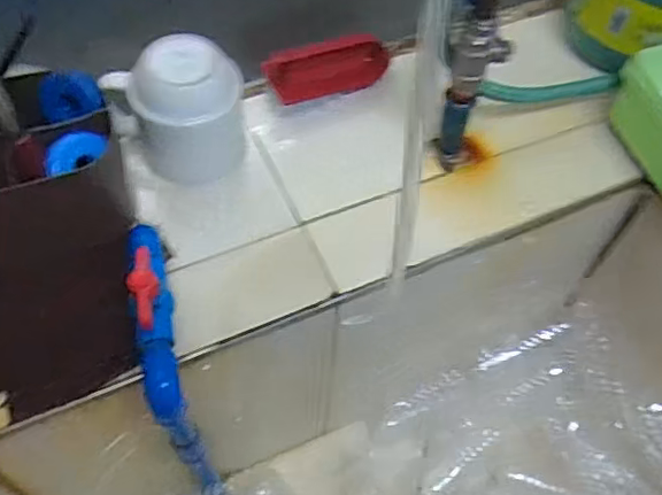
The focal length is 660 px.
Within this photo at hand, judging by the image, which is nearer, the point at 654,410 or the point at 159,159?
the point at 159,159

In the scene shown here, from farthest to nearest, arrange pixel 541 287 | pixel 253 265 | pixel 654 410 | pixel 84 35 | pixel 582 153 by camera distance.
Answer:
pixel 541 287 → pixel 654 410 → pixel 582 153 → pixel 253 265 → pixel 84 35

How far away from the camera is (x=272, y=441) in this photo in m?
0.833

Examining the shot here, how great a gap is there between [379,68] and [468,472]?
1.679ft

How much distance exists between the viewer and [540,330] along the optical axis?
850 mm

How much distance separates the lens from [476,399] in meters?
0.854

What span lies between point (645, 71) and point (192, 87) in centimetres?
41.4

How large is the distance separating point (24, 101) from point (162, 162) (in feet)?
0.453

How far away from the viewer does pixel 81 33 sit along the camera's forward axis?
54.0 centimetres

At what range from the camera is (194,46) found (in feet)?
1.797

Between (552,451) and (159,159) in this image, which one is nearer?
(159,159)

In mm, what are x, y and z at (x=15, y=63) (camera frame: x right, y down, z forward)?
(-239, -139, 496)

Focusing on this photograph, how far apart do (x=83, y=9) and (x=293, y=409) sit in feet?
1.736

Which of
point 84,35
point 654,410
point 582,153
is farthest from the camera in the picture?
point 654,410

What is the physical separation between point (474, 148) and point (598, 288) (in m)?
0.285

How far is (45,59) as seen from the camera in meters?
0.517

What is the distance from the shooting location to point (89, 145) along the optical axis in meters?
0.503

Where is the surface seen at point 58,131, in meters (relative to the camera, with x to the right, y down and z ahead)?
(-0.205, -0.087, 0.493)

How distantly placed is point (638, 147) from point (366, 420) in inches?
18.43

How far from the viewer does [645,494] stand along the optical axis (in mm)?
741

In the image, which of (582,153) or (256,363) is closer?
(582,153)

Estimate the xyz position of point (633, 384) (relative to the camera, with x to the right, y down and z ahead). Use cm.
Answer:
(36.2, 16.3, 79.2)

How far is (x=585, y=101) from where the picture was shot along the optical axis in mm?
674
